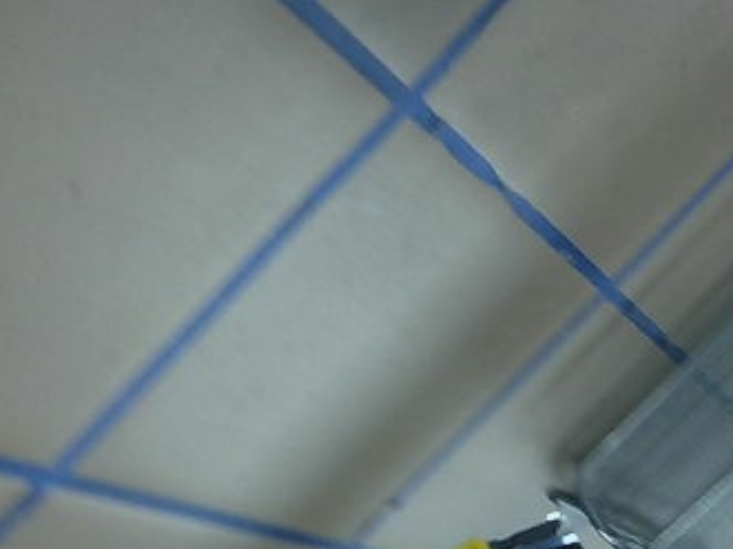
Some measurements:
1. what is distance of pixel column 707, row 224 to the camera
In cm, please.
Roughly 64.6 cm.
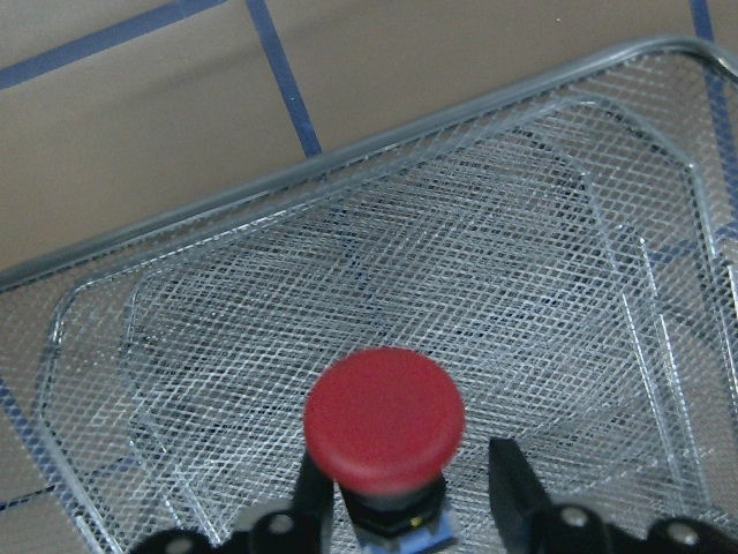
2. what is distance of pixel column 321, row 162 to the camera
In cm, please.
Roughly 16.2 cm.
